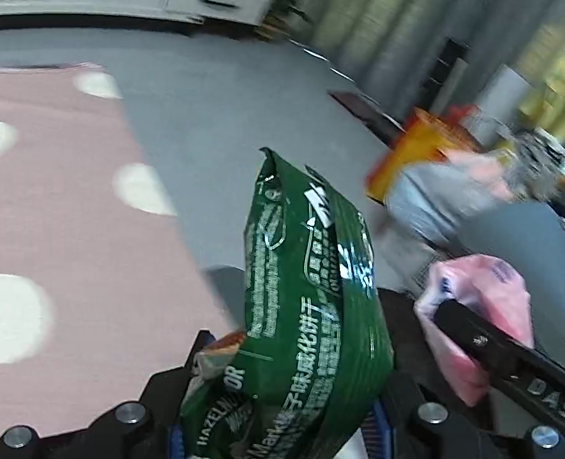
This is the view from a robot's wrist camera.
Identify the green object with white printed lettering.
It is a snack package, with Chinese text and the word "Hazelnut" partly visible on it.
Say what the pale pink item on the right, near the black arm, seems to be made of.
It seems to be made of thin, crinkled plastic.
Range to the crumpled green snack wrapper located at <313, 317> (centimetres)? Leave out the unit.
8.1
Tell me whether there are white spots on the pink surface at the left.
Yes, the pink surface has large white spots on it.
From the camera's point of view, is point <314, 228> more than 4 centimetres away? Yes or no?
Yes
